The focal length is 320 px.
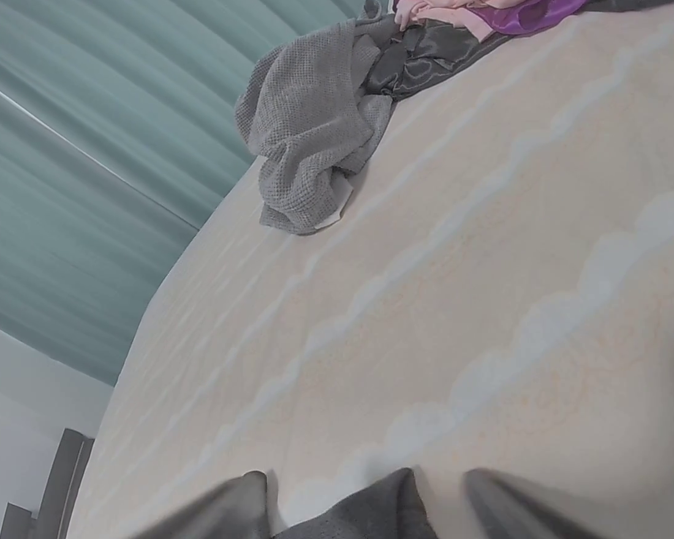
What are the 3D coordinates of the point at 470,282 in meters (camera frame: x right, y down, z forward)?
(0.053, 0.004, 0.120)

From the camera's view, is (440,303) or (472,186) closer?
(440,303)

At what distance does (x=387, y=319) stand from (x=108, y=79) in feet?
5.679

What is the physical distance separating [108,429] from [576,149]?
0.961 metres

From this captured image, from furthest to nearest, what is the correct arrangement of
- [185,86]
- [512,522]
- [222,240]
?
[185,86] → [222,240] → [512,522]

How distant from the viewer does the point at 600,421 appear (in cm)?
6.0

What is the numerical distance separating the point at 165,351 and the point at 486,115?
0.545 metres

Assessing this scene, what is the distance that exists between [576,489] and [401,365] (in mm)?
77

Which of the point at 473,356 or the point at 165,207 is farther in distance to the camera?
the point at 165,207

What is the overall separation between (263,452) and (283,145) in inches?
8.32

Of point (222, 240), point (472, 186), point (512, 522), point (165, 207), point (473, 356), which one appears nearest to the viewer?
point (512, 522)

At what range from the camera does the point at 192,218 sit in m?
1.591

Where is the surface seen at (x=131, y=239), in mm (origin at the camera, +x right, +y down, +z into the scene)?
(-1137, -197, 1611)

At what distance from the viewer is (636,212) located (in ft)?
0.269

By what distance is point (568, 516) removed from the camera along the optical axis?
0.168 ft

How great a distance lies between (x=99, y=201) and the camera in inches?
57.73

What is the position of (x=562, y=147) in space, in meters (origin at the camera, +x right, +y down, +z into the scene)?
(0.101, -0.059, 0.123)

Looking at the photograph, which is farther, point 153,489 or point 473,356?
point 153,489

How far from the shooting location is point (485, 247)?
125 millimetres

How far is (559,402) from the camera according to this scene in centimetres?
7.1

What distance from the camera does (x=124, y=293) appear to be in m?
1.792

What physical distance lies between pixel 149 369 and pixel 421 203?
57.1 centimetres

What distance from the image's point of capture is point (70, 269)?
164.2 centimetres
